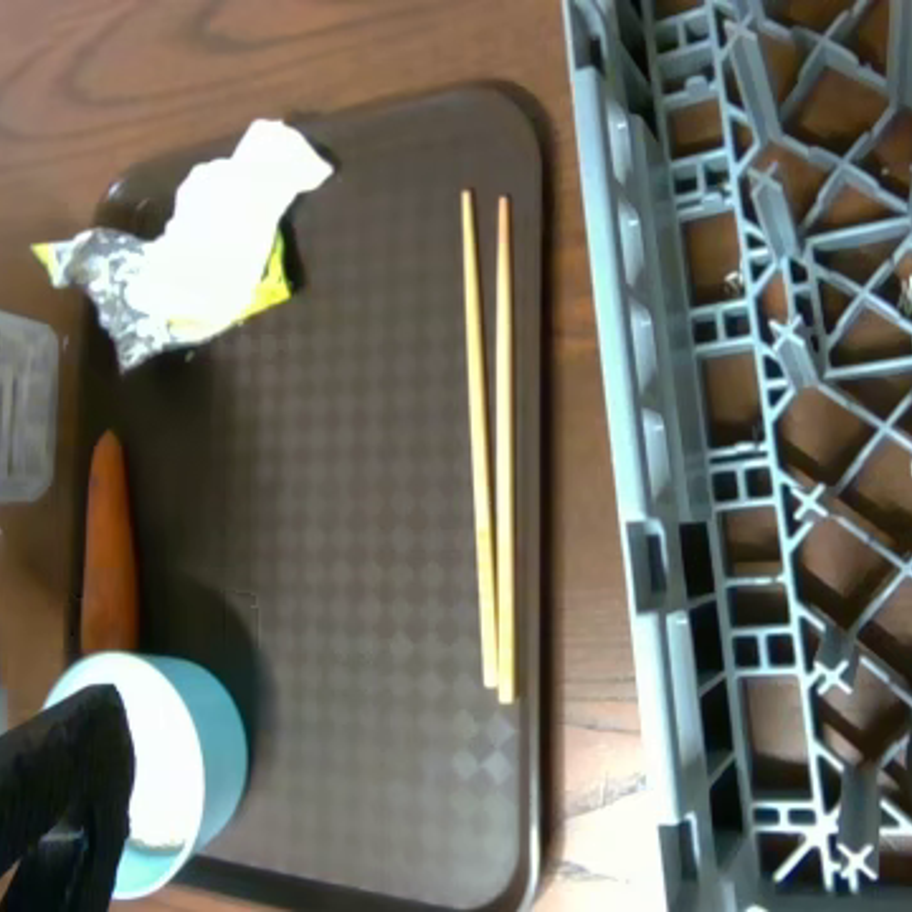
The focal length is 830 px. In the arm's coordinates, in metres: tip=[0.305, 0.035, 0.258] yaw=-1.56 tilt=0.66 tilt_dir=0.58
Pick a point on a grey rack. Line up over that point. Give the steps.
Grey rack: at (662, 62)
Spot straight below the gripper: (780, 607)
Gap right in the image ~ -0.041 m
Gap up in the image ~ 0.236 m
Image right, in the arm's axes = (cos(yaw), sin(yaw)) = (cos(-1.56), sin(-1.56)) = (0.011, -1.000)
Image up, in the arm's axes = (-sin(yaw), cos(yaw)) = (1.000, 0.011)
Move = gap right * image right + gap up * image up = -0.041 * (0.011, -1.000) + 0.236 * (1.000, 0.011) = (0.236, 0.044) m
New position = tip + move = (0.305, 0.035) + (0.236, 0.044) = (0.541, 0.079) m
Length of the move = sqrt(0.236**2 + 0.044**2) = 0.240 m
Lined up already (within 0.02 m)? 0.240 >= 0.02, so no
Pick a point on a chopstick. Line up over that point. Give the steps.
Chopstick: at (469, 231)
Spot straight below the gripper: (780, 607)
Gap right in the image ~ -0.144 m
Gap up in the image ~ 0.180 m
Image right, in the arm's axes = (cos(yaw), sin(yaw)) = (cos(-1.56), sin(-1.56)) = (0.011, -1.000)
Image up, in the arm's axes = (-sin(yaw), cos(yaw)) = (1.000, 0.011)
Move = gap right * image right + gap up * image up = -0.144 * (0.011, -1.000) + 0.180 * (1.000, 0.011) = (0.178, 0.146) m
New position = tip + move = (0.305, 0.035) + (0.178, 0.146) = (0.483, 0.181) m
Length of the move = sqrt(0.178**2 + 0.146**2) = 0.230 m
Lined up already (within 0.02 m)? 0.230 >= 0.02, so no
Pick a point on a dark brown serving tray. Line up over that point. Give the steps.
Dark brown serving tray: at (290, 426)
Spot straight below the gripper: (780, 607)
Gap right in the image ~ -0.254 m
Gap up in the image ~ 0.088 m
Image right, in the arm's axes = (cos(yaw), sin(yaw)) = (cos(-1.56), sin(-1.56)) = (0.011, -1.000)
Image up, in the arm's axes = (-sin(yaw), cos(yaw)) = (1.000, 0.011)
Move = gap right * image right + gap up * image up = -0.254 * (0.011, -1.000) + 0.088 * (1.000, 0.011) = (0.085, 0.255) m
New position = tip + move = (0.305, 0.035) + (0.085, 0.255) = (0.390, 0.290) m
Length of the move = sqrt(0.085**2 + 0.255**2) = 0.269 m
Lined up already (within 0.02 m)? 0.269 >= 0.02, so no
